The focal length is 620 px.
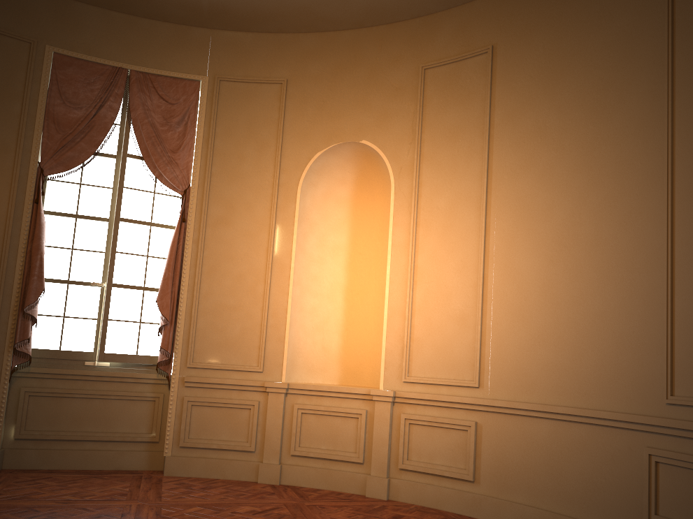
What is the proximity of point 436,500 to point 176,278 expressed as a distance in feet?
9.91

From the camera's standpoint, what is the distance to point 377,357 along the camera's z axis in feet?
18.7

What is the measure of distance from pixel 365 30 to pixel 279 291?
261 cm

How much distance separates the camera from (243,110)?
611 centimetres

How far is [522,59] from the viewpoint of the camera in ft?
16.3

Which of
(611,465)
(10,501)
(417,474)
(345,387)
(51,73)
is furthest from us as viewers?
(51,73)

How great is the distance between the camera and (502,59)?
511cm

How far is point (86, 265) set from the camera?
19.3 feet

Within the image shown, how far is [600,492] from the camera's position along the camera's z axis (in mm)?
3793

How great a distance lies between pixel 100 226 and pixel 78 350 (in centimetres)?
117

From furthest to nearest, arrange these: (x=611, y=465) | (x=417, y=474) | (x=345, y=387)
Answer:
(x=345, y=387) > (x=417, y=474) > (x=611, y=465)

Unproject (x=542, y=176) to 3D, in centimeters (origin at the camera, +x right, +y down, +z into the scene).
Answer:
(147, -62, 462)

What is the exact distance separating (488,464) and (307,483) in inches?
65.3

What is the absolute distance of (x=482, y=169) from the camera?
5057 mm

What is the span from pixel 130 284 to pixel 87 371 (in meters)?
0.87

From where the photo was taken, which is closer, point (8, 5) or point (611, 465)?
point (611, 465)

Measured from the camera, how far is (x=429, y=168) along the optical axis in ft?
17.7

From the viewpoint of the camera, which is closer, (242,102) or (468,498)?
(468,498)

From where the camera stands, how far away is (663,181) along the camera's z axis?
3.70 meters

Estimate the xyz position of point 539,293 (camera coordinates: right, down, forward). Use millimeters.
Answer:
(1409, 245, 4468)

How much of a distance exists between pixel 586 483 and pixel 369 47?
422 cm

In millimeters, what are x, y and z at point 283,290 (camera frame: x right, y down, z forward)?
(-580, 286, 5749)

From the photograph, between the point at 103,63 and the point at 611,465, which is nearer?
the point at 611,465
